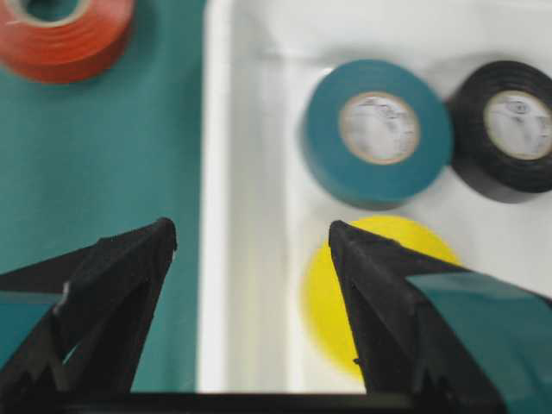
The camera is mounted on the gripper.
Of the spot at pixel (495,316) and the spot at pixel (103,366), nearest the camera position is the spot at pixel (495,316).
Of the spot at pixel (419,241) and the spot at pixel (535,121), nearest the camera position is the spot at pixel (419,241).
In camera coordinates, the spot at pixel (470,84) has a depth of twenty-eight centimetres.
